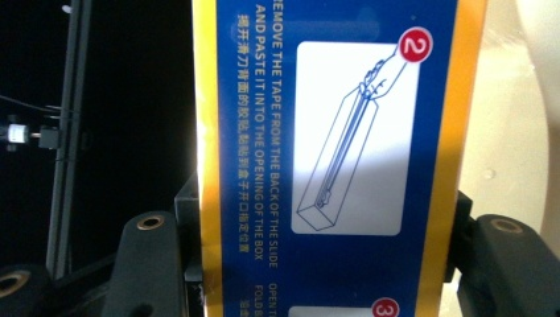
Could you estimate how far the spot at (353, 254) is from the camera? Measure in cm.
7.2
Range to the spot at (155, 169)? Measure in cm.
85.8
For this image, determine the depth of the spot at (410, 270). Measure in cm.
7.3
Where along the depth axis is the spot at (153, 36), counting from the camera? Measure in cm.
79.8
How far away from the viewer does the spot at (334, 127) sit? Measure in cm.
6.6
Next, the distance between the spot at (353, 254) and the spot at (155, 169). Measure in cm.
87.8
